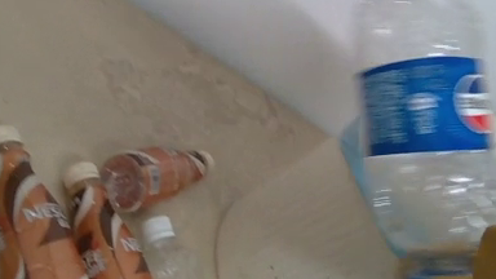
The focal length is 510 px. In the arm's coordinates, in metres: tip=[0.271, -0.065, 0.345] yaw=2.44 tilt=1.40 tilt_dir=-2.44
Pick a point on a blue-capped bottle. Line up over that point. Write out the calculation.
Blue-capped bottle: pixel (437, 185)
Going straight down, the gripper lands: below the picture
Gap right in the picture ≈ 0.132 m
Gap up in the picture ≈ 0.085 m
Picture right, in the arm's axes = (cos(yaw), sin(yaw)) = (cos(2.44), sin(2.44)) = (-0.764, 0.645)
Picture up, in the arm's axes = (-sin(yaw), cos(yaw)) = (-0.645, -0.764)
Move = gap right × picture right + gap up × picture up = 0.132 × (-0.764, 0.645) + 0.085 × (-0.645, -0.764) = (-0.156, 0.020) m
New position = tip + move = (0.271, -0.065) + (-0.156, 0.020) = (0.115, -0.045) m
Length of the move = √((-0.156)² + 0.020²) = 0.157 m
Lined up before the move (within 0.02 m)? 0.157 ≥ 0.02, so no
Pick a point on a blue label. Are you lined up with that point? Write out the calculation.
Blue label: pixel (429, 105)
Going straight down, the gripper lands: below the picture
Gap right in the picture ≈ 0.114 m
Gap up in the picture ≈ 0.111 m
Picture right, in the arm's axes = (cos(yaw), sin(yaw)) = (cos(2.44), sin(2.44)) = (-0.764, 0.645)
Picture up, in the arm's axes = (-sin(yaw), cos(yaw)) = (-0.645, -0.764)
Move = gap right × picture right + gap up × picture up = 0.114 × (-0.764, 0.645) + 0.111 × (-0.645, -0.764) = (-0.159, -0.011) m
New position = tip + move = (0.271, -0.065) + (-0.159, -0.011) = (0.112, -0.076) m
Length of the move = √((-0.159)² + (-0.011)²) = 0.159 m
Lined up (within 0.02 m)? 0.159 ≥ 0.02, so no
